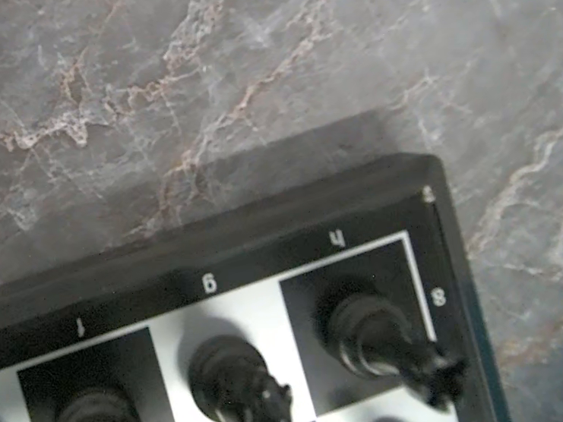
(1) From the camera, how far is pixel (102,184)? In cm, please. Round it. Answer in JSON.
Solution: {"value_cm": 13}
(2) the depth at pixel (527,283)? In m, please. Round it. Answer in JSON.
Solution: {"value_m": 0.17}
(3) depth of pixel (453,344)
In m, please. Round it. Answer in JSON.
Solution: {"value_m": 0.14}
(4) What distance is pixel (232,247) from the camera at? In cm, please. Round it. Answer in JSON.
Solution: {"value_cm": 12}
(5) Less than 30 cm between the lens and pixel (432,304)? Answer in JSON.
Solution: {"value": true}
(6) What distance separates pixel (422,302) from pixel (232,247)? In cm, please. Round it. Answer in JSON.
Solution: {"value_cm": 5}
